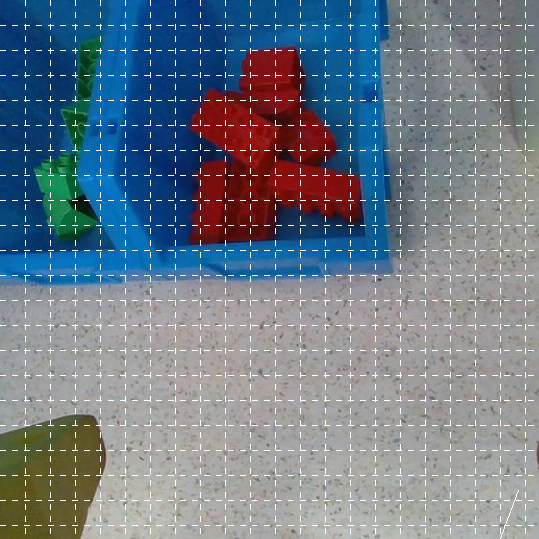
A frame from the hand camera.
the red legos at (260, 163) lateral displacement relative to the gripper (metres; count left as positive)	+0.037
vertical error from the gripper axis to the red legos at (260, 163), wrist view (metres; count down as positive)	-0.008
